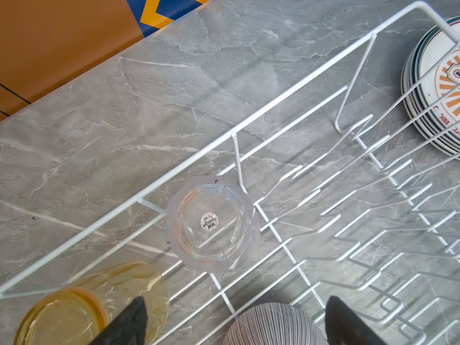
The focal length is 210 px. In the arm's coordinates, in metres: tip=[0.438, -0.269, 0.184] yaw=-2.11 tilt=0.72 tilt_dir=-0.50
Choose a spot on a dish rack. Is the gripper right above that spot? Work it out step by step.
Dish rack: at (442, 277)
Spot straight below the gripper: (239, 270)
Offset right in the image ≈ 0.233 m
Offset up in the image ≈ -0.008 m
Image right, in the arm's axes = (cos(yaw), sin(yaw)) = (cos(-2.11), sin(-2.11)) = (-0.513, -0.858)
Image up, in the arm's axes = (-sin(yaw), cos(yaw)) = (0.858, -0.513)
Move = offset right × image right + offset up × image up = 0.233 × (-0.513, -0.858) + (-0.008) × (0.858, -0.513) = (-0.126, -0.196) m
Target = tip + move = (0.438, -0.269) + (-0.126, -0.196) = (0.312, -0.465) m
Distance to move = √((-0.126)² + (-0.196)²) = 0.233 m
Lined up (within 0.02 m)? 0.233 ≥ 0.02, so no
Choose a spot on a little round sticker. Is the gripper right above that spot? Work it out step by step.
Little round sticker: at (209, 222)
Spot straight below the gripper: (239, 270)
Offset right in the image ≈ -0.019 m
Offset up in the image ≈ 0.042 m
Image right, in the arm's axes = (cos(yaw), sin(yaw)) = (cos(-2.11), sin(-2.11)) = (-0.513, -0.858)
Image up, in the arm's axes = (-sin(yaw), cos(yaw)) = (0.858, -0.513)
Move = offset right × image right + offset up × image up = -0.019 × (-0.513, -0.858) + 0.042 × (0.858, -0.513) = (0.046, -0.005) m
Target = tip + move = (0.438, -0.269) + (0.046, -0.005) = (0.484, -0.274) m
Distance to move = √(0.046² + (-0.005)²) = 0.046 m
Lined up (within 0.02 m)? 0.046 ≥ 0.02, so no
